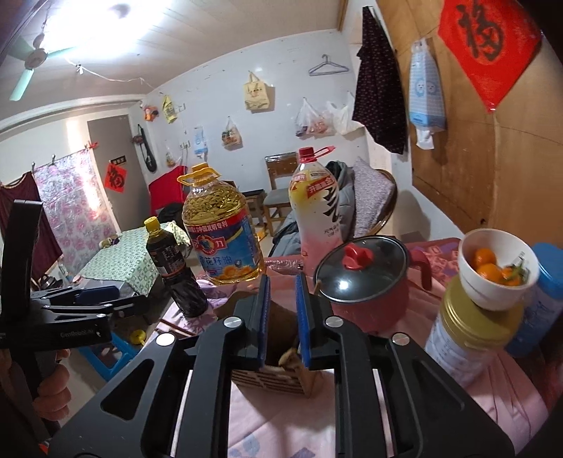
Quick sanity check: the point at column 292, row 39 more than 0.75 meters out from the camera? yes
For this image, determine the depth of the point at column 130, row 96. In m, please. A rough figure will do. approximately 1.9 meters
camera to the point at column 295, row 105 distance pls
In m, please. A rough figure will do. approximately 2.1 meters
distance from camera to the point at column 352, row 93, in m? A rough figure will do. approximately 1.9 meters
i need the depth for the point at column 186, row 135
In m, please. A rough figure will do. approximately 2.4 meters
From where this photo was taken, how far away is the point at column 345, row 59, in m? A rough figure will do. approximately 1.7 meters
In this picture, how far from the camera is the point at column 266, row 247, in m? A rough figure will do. approximately 2.2 meters
